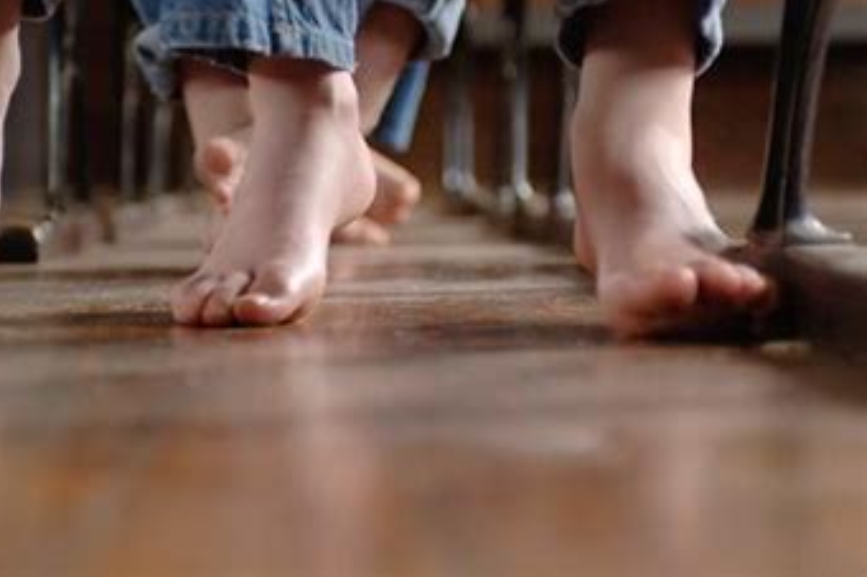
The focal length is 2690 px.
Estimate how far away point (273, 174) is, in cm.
139.3
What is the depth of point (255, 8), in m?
1.355
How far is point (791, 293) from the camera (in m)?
1.275
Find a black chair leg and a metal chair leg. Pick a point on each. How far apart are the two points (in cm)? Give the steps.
Black chair leg: at (517, 92), depth ≈ 249.9 cm
Metal chair leg: at (461, 128), depth ≈ 304.9 cm
Offset across the image ≈ 2.6 cm
Depth offset = 304.9 - 249.9 = 55.0 cm
Total distance = √(offset across the image² + depth offset²) = √(2.6² + 55.0²) = 55.1 cm
